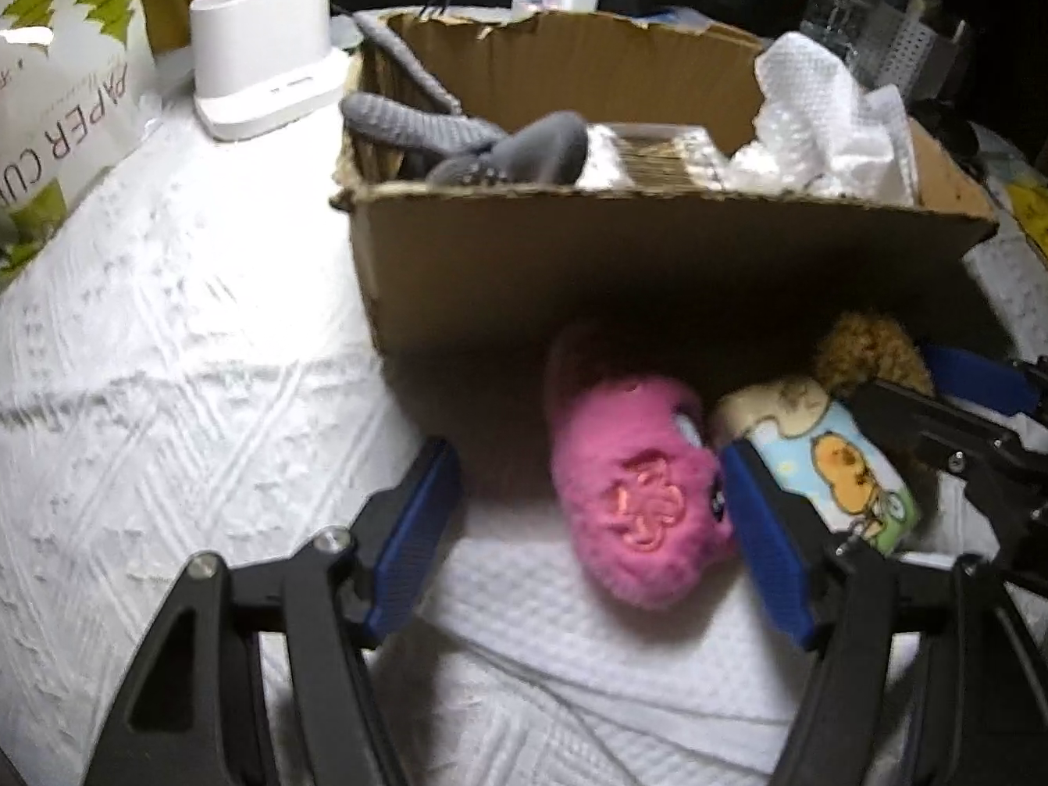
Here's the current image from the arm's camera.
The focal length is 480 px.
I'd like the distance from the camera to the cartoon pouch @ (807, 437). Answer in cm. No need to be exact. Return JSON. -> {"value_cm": 12}
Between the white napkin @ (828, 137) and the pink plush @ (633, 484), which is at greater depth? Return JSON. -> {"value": "white napkin"}
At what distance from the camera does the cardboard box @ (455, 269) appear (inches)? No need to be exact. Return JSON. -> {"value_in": 4}
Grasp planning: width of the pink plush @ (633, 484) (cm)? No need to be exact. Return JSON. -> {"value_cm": 4}
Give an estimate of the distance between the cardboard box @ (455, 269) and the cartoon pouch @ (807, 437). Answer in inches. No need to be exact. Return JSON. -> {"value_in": 4}
